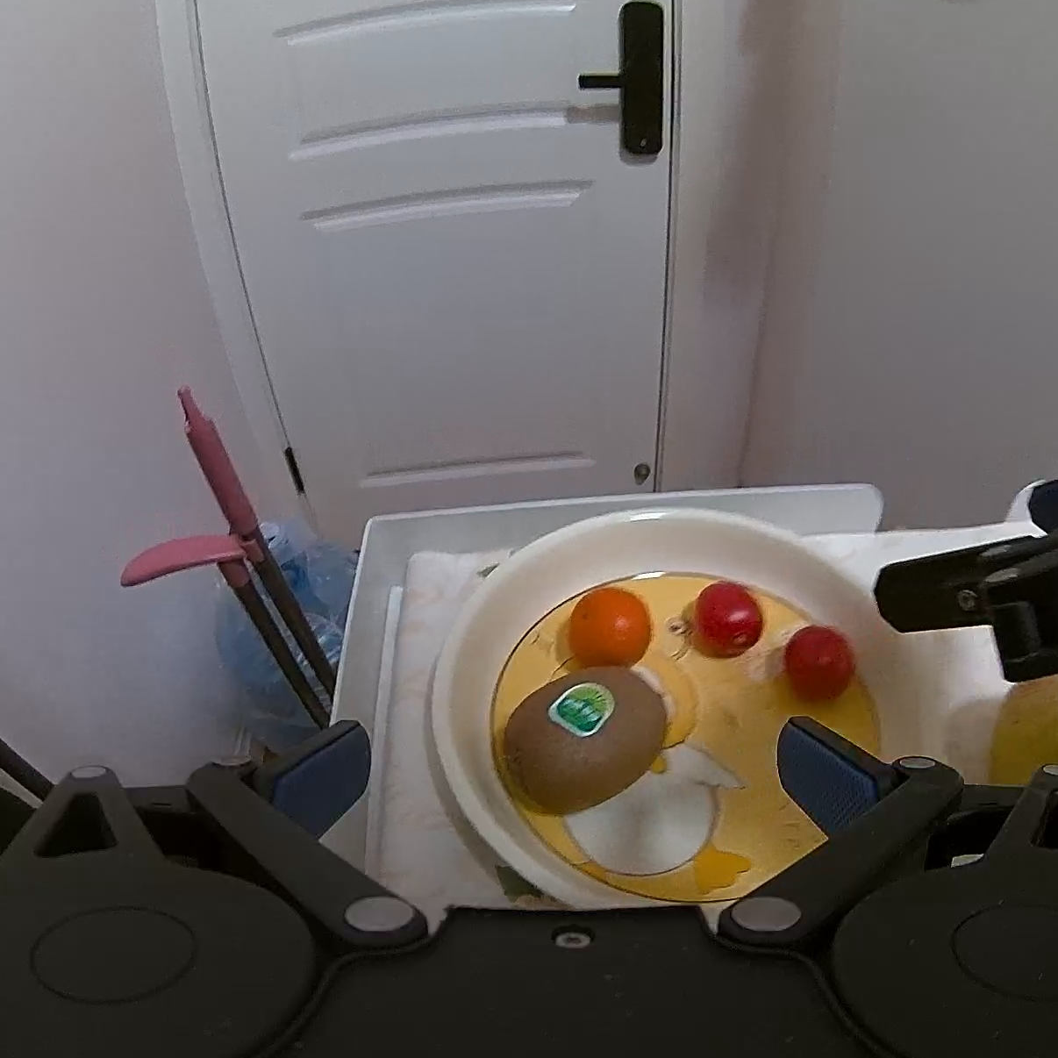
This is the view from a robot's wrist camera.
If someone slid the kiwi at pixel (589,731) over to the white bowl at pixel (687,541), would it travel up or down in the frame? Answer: Up.
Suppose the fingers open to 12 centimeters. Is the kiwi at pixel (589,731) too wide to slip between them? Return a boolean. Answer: False
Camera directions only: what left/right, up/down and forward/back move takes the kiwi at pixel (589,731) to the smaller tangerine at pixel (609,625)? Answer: Right by 0.9 centimeters, up by 3.3 centimeters, forward by 4.5 centimeters.
